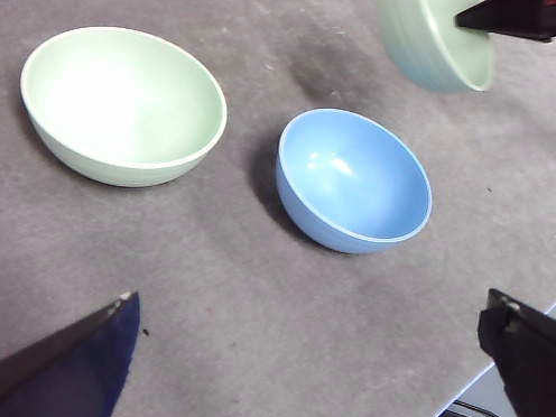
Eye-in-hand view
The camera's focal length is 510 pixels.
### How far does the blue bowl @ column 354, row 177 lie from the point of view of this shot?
0.468 m

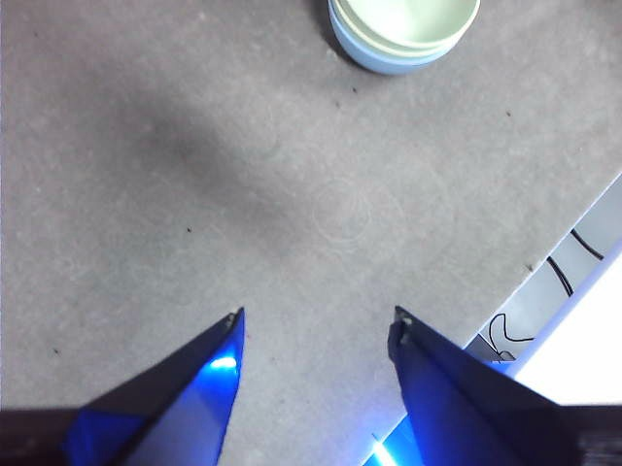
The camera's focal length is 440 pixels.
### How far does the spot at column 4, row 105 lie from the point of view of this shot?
0.410 m

